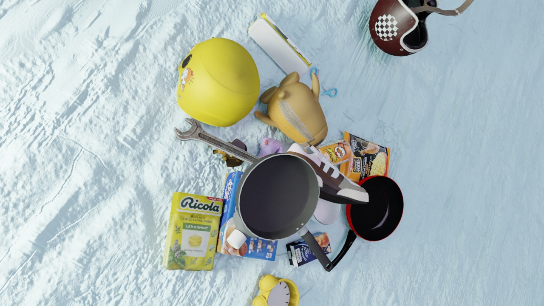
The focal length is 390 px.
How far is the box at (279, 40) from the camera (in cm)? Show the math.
Endpoints: (254, 21), (303, 74)
True size ≈ 21.2 cm
Size in pixels = √((303 − 254)² + (74 − 21)²) = 72 px
Distance = focal length × true size ÷ size in pixels = 390 × 21.2 ÷ 72 = 114.8 cm
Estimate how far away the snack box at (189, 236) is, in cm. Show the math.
Endpoints: (198, 195), (187, 270)
True size ≈ 18.2 cm
Size in pixels = √((198 − 187)² + (270 − 195)²) = 76 px
Distance = focal length × true size ÷ size in pixels = 390 × 18.2 ÷ 76 = 93.4 cm
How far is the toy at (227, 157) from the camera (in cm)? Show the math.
Endpoints: (213, 153), (246, 147)
True size ≈ 8.8 cm
Size in pixels = √((246 − 213)² + (153 − 147)²) = 34 px
Distance = focal length × true size ÷ size in pixels = 390 × 8.8 ÷ 34 = 100.9 cm
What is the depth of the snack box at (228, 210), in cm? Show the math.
Endpoints: (242, 171), (242, 256)
True size ≈ 21.8 cm
Size in pixels = 256 − 171 = 85 px
Distance = focal length × true size ÷ size in pixels = 390 × 21.8 ÷ 85 = 100.0 cm
